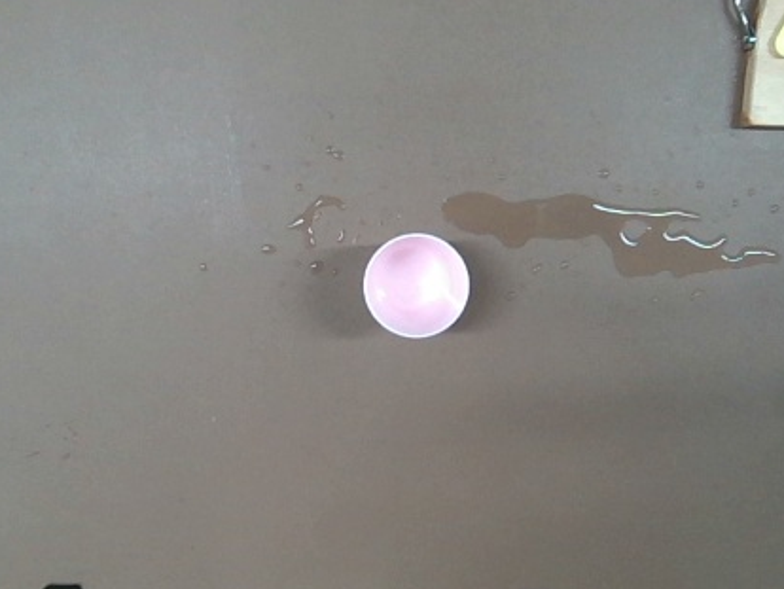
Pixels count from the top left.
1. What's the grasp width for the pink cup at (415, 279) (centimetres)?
7.9 cm.
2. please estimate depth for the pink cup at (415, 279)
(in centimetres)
57.5 cm.
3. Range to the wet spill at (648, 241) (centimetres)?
60.9 cm.
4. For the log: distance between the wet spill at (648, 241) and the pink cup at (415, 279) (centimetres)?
20.4 cm.
